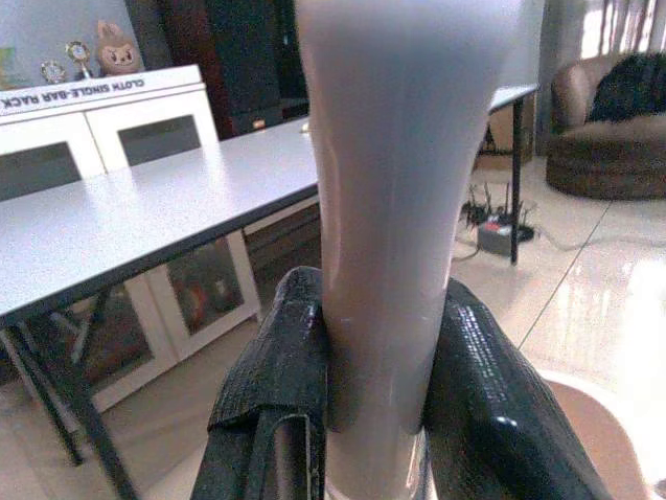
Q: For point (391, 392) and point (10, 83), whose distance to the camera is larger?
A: point (10, 83)
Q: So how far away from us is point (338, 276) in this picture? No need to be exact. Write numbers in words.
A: sixty-four millimetres
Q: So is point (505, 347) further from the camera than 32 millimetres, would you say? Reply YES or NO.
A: YES
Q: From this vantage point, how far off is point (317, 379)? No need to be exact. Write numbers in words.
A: sixty-two millimetres
